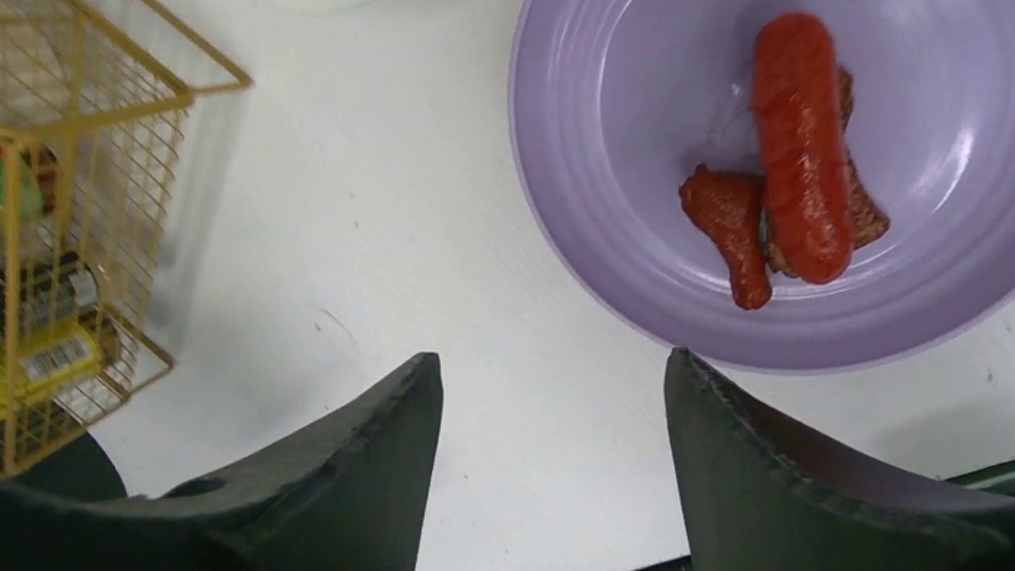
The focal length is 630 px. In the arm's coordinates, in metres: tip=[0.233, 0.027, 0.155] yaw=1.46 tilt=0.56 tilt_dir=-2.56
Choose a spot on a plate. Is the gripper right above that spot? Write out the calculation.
Plate: pixel (988, 45)
Where the gripper would land: (672, 184)
Error right in the image ≈ 0.101 m
Error up in the image ≈ 0.059 m
Image right, in the arm's axes = (cos(yaw), sin(yaw)) = (cos(1.46), sin(1.46)) = (0.111, 0.994)
Image up, in the arm's axes = (-sin(yaw), cos(yaw)) = (-0.994, 0.111)
Move = error right * image right + error up * image up = 0.101 * (0.111, 0.994) + 0.059 * (-0.994, 0.111) = (-0.047, 0.107) m
Goal = tip + move = (0.233, 0.027) + (-0.047, 0.107) = (0.186, 0.134) m
Length of the move = sqrt((-0.047)^2 + 0.107^2) = 0.117 m
Lined up (within 0.02 m)? 0.117 >= 0.02, so no
